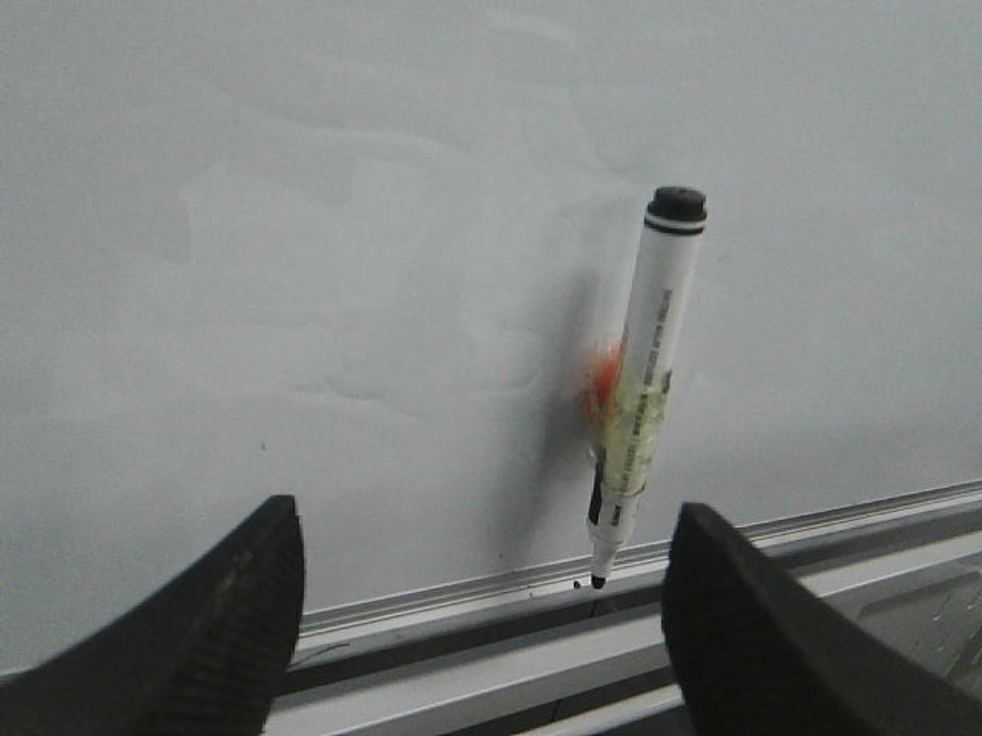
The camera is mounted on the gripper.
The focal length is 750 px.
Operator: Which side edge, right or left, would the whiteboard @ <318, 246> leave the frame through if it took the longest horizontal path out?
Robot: Right.
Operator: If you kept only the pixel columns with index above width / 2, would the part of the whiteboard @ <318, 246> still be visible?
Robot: No.
